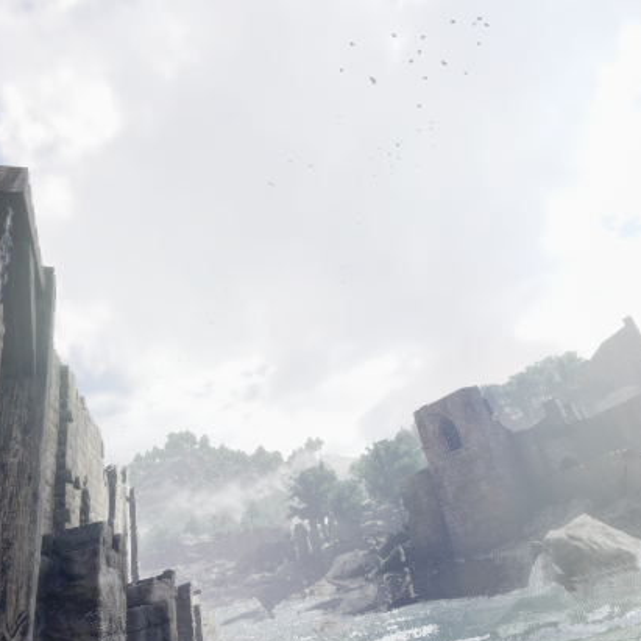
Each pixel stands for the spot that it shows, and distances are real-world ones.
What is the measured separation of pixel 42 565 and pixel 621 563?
21912 mm

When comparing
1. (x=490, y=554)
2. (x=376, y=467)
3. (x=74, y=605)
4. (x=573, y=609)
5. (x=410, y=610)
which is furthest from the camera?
(x=376, y=467)

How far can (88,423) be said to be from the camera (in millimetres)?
21577

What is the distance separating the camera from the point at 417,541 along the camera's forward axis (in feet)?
144

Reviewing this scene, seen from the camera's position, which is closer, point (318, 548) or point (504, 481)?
point (504, 481)

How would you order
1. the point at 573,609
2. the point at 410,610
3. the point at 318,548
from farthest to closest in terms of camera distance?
the point at 318,548 > the point at 410,610 > the point at 573,609

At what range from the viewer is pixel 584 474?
33699mm

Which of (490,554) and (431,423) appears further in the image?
(431,423)

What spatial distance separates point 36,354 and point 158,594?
1299cm

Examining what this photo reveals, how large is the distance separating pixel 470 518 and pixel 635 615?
66.6 ft

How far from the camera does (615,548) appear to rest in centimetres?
2055

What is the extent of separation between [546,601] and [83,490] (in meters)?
18.3

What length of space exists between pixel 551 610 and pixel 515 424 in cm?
6255

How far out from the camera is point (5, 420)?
3612 mm

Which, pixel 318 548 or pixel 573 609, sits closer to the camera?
pixel 573 609

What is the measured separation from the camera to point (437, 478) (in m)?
41.6

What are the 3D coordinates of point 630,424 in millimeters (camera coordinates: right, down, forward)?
(25604, 8452, 39579)

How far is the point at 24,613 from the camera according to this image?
3.19 m

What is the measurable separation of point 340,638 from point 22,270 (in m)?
33.0

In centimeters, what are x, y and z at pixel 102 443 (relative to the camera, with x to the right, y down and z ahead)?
(-951, 532, 2387)

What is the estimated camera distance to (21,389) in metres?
3.73

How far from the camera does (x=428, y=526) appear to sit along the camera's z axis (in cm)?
4327

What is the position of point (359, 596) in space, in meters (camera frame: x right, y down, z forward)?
(3.55, 22.24, 42.87)
